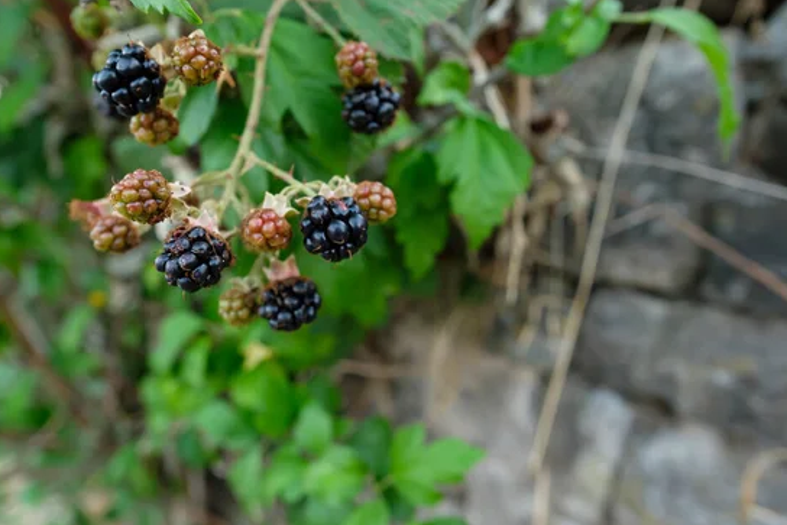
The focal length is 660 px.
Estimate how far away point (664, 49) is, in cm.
31.2
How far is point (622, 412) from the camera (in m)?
0.33
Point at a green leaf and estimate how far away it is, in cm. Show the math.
Pixel: (708, 48)
Edge pixels: (669, 7), (739, 123)
Size in pixels = sqrt((739 - 669)^2 + (123 - 7)^2) = 135 px
Physical size: about 4.6 cm
Distance = focal length * physical size / size in pixels = 660 * 4.6 / 135 = 22.5 cm
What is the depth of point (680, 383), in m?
0.30
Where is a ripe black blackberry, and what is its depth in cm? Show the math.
Pixel: (194, 258)
Edge pixels: (155, 265), (230, 250)
Size in pixels = sqrt((230 - 155)^2 + (265 - 250)^2) = 76 px
Physical size: about 1.8 cm
Distance = focal length * physical size / size in pixels = 660 * 1.8 / 76 = 15.6 cm
